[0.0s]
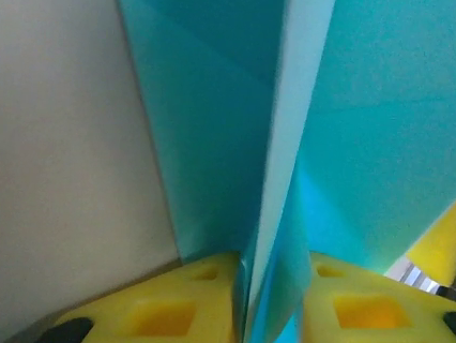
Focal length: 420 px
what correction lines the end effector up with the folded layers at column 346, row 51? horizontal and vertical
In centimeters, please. 1.3 centimeters right and 5.1 centimeters up
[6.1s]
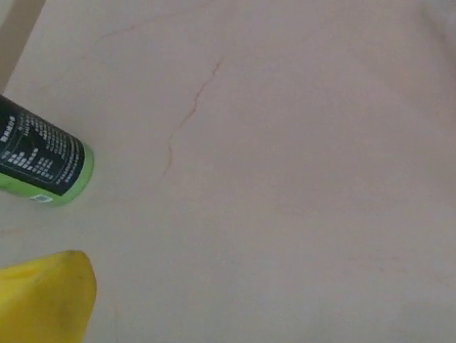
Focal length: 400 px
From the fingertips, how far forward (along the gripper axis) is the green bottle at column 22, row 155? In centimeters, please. about 13.2 centimeters
